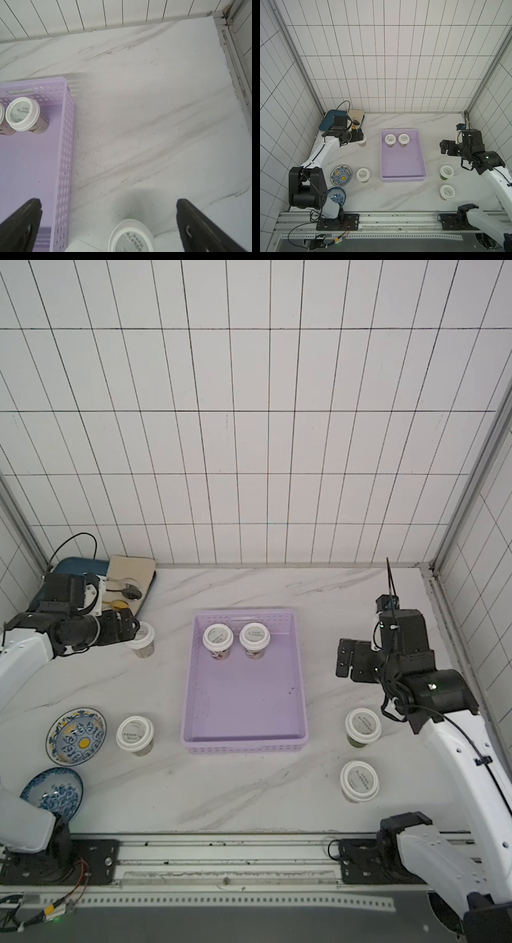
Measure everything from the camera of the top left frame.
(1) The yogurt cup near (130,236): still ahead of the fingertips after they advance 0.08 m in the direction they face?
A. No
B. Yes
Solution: A. No
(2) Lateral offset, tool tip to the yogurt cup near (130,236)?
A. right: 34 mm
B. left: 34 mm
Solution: A. right: 34 mm
